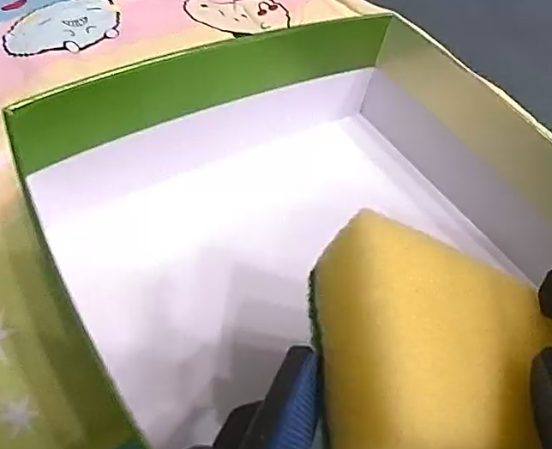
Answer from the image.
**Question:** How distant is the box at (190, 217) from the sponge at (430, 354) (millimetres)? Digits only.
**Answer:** 163

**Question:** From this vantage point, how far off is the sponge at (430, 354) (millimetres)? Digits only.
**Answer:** 98

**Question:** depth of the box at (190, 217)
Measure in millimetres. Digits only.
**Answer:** 243

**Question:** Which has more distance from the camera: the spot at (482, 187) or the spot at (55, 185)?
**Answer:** spot at (482, 187)

